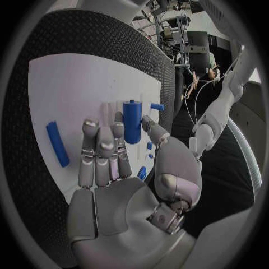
* **the spot at pixel <111, 77> range from camera:** 5 inches
* **the spot at pixel <157, 73> range from camera:** 10 inches
* **the spot at pixel <69, 96> range from camera:** 3 inches
* **the spot at pixel <115, 60> range from camera:** 5 inches
* **the spot at pixel <97, 95> range from camera:** 4 inches
* **the spot at pixel <87, 76> range from camera:** 4 inches
* **depth reading for the spot at pixel <119, 99>:** 6 inches
